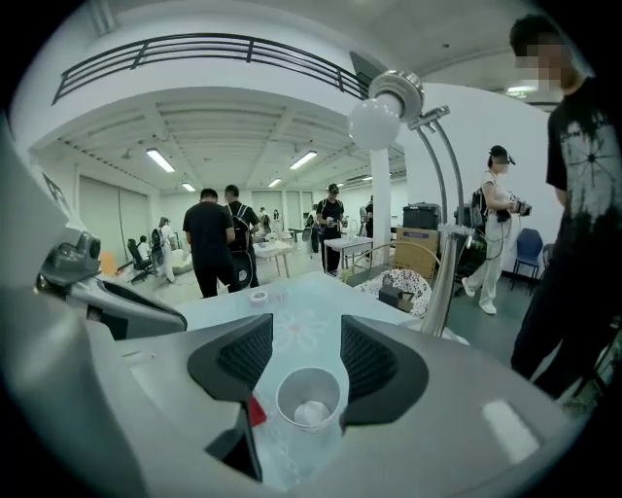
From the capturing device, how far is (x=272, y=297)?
478 mm

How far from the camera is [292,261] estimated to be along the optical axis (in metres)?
3.819

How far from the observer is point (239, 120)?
5.922 ft

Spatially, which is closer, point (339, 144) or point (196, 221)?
point (196, 221)

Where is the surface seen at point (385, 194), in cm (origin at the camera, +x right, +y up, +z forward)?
(124.3, 83.3, 219.9)

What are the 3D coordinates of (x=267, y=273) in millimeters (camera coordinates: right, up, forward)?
(-904, -628, 3070)

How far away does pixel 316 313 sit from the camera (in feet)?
1.260

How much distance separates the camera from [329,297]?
0.458 m

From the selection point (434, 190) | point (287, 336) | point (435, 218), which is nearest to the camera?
point (287, 336)

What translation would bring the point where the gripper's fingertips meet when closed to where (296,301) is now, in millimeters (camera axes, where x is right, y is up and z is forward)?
(-34, -127, 345)

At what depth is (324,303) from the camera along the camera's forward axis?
42.7cm

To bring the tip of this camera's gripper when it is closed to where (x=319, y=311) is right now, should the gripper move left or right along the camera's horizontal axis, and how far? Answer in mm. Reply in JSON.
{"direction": "right", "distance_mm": 34}

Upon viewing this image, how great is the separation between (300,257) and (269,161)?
285.5 cm

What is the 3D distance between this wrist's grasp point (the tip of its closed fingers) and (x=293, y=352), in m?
0.231

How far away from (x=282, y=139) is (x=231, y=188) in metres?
1.867

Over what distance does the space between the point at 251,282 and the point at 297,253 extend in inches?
107.04

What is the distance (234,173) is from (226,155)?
138.4 cm

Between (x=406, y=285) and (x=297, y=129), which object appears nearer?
(x=406, y=285)

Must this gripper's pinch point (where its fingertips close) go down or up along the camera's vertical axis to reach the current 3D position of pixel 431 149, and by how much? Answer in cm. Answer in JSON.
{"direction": "up", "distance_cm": 17.8}

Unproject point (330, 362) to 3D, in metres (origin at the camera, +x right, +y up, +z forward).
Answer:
(0.040, -0.223, 0.234)

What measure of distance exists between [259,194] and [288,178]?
119.4cm

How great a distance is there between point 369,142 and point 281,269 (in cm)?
328.6

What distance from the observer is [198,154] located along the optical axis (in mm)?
2555

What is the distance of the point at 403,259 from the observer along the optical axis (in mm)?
1995

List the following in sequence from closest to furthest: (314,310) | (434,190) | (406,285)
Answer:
(314,310)
(406,285)
(434,190)

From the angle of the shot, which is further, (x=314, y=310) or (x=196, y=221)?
(x=196, y=221)

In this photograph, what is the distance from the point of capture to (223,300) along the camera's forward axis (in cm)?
45.9
